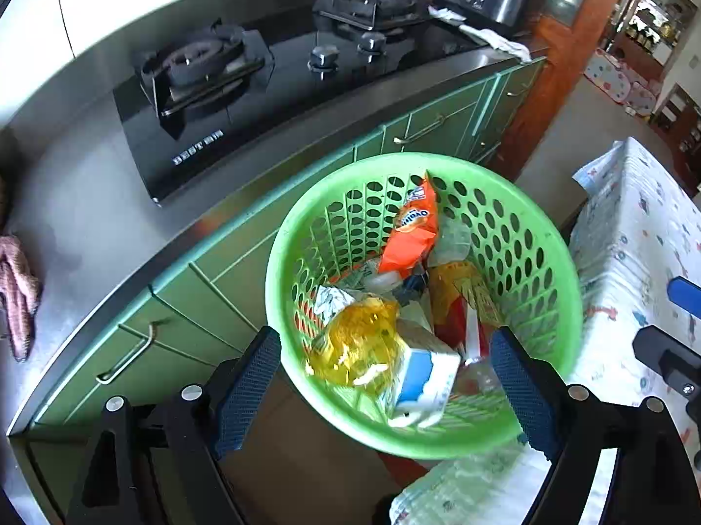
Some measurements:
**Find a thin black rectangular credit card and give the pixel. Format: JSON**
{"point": null}

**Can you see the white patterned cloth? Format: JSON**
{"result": true}

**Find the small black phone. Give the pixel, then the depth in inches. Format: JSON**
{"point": null, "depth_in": null}

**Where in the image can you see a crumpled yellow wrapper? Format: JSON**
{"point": [356, 344]}

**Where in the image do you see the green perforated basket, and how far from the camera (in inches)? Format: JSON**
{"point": [555, 276], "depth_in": 10}

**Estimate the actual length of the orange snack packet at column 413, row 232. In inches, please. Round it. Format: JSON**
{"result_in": 4}

